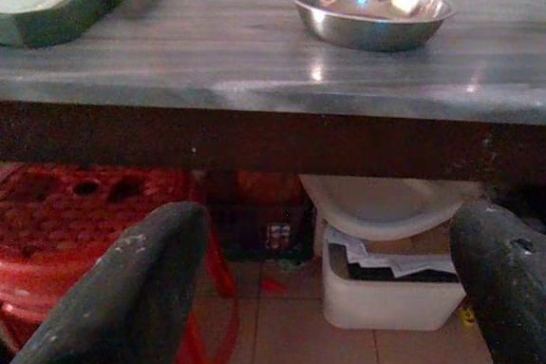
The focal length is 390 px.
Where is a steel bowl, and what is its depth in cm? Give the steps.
Location: (347, 26)
Edges: (297, 6), (441, 22)
Size in the image = √((441 − 297)² + (22 − 6)²) = 145 px
Physical size ≈ 11.0 cm
Depth = focal length × physical size ÷ size in the image = 390 × 11.0 ÷ 145 = 29.6 cm
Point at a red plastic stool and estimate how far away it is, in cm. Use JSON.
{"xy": [64, 214], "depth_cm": 47.7}
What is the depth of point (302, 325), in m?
0.887
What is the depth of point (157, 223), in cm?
8.0
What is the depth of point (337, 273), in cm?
75.3
